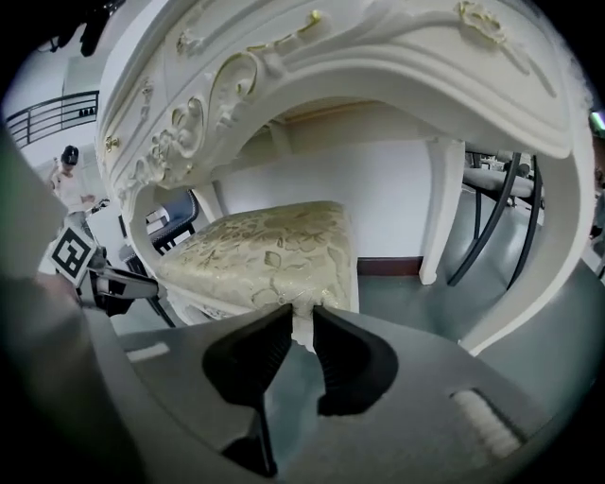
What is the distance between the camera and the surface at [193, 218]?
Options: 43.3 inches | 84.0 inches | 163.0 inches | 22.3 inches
22.3 inches
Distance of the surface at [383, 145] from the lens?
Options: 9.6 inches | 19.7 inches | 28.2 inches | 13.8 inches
13.8 inches
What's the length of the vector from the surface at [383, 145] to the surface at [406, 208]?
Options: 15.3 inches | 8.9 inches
8.9 inches
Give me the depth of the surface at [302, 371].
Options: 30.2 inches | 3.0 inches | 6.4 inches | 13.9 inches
13.9 inches
